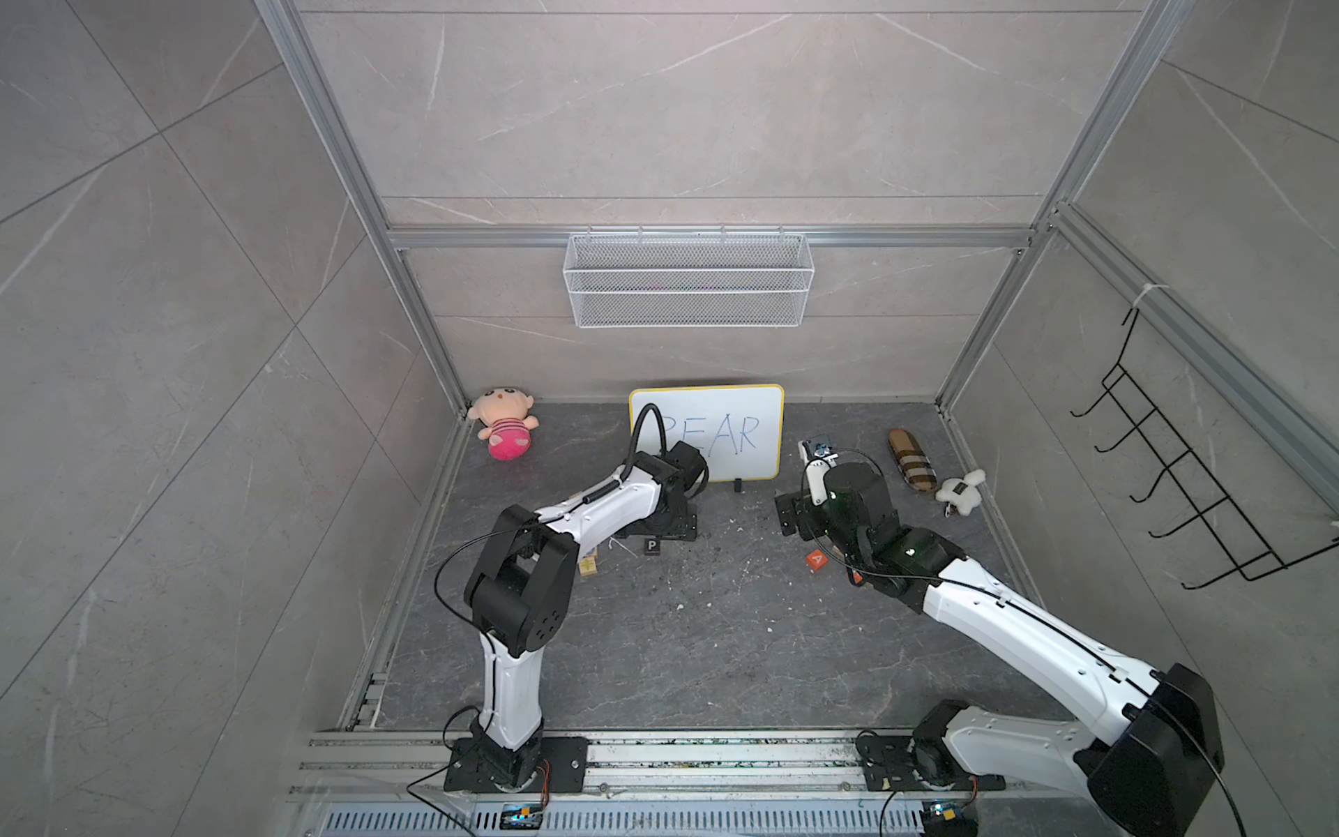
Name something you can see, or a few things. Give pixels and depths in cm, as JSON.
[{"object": "white wire mesh basket", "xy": [602, 291], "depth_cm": 95.6}, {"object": "black wire hook rack", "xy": [1252, 556], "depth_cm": 59.5}, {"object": "white plush dog toy", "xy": [962, 495], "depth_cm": 102.7}, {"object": "pink plush doll", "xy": [503, 413], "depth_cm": 112.0}, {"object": "striped brown glasses case", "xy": [913, 465], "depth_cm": 107.9}]
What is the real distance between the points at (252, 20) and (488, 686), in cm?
91.8
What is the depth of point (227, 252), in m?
0.638
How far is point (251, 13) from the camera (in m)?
0.674
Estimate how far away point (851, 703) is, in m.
0.812
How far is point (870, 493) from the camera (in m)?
0.566
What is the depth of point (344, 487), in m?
0.856
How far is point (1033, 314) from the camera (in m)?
0.972
